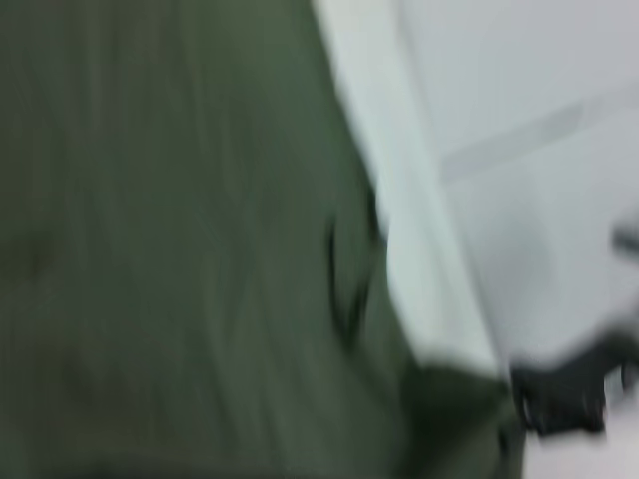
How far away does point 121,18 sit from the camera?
317 millimetres

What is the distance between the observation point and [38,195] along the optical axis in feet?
0.812

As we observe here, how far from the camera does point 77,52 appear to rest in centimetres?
28.4

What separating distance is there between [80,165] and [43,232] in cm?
3.9

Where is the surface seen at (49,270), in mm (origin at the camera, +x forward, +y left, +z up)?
(243, 104, -11)

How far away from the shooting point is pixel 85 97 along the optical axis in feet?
0.923

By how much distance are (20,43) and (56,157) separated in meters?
0.050

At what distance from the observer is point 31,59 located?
261 millimetres

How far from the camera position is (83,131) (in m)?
0.276

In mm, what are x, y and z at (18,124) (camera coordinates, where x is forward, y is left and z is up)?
(248, 119, 48)

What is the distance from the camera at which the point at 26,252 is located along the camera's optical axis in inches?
9.33

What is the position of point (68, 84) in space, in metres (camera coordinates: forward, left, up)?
(0.275, 0.109, 0.071)

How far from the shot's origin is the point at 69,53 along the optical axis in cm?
28.0

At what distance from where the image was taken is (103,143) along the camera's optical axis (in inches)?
11.18
